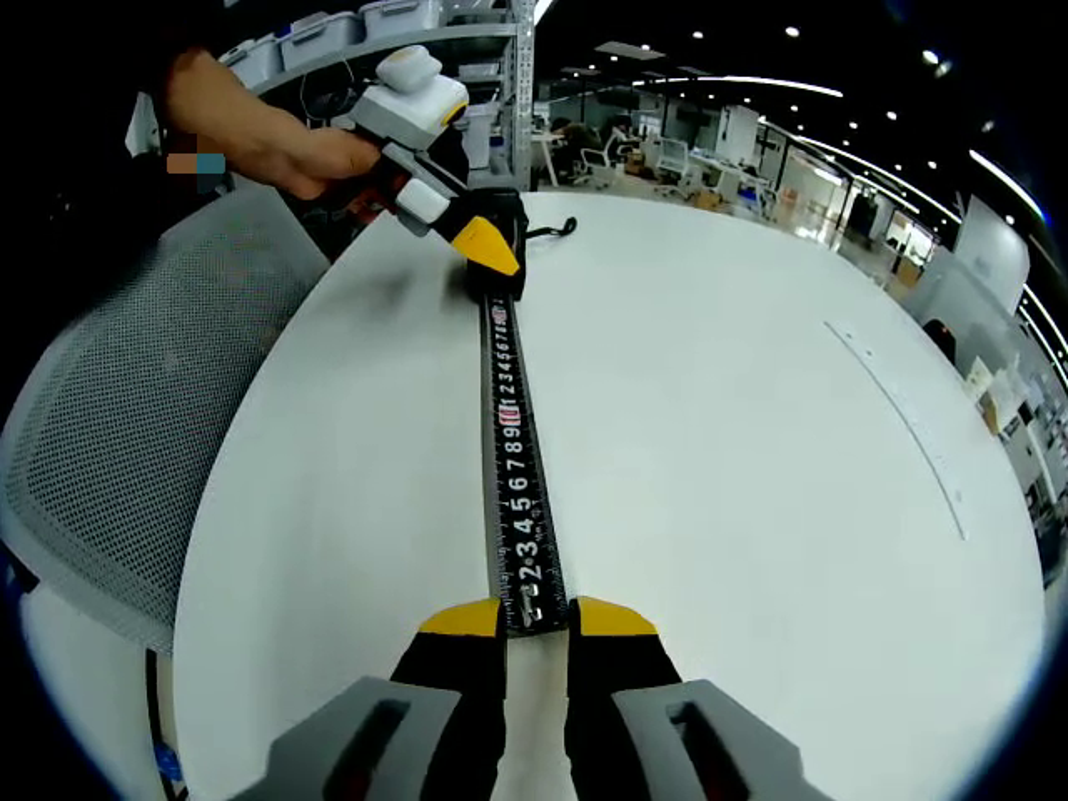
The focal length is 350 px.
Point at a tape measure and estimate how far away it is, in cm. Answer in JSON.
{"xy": [528, 576], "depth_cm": 11.4}
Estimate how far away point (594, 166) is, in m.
3.002
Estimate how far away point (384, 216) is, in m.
0.465
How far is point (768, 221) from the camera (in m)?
3.197
